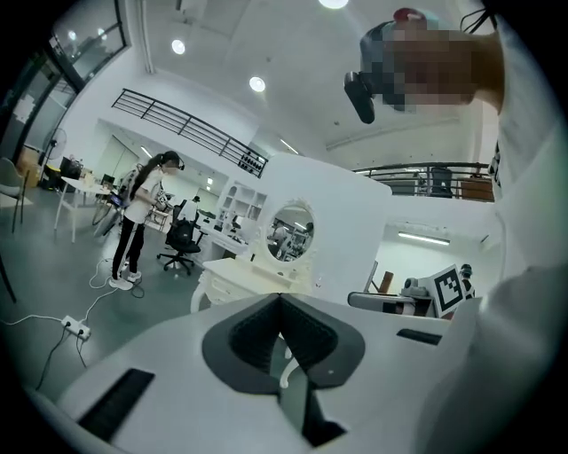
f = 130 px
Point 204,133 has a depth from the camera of 3.29 m.
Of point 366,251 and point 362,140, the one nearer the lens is point 366,251.
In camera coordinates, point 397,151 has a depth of 3.58 m.
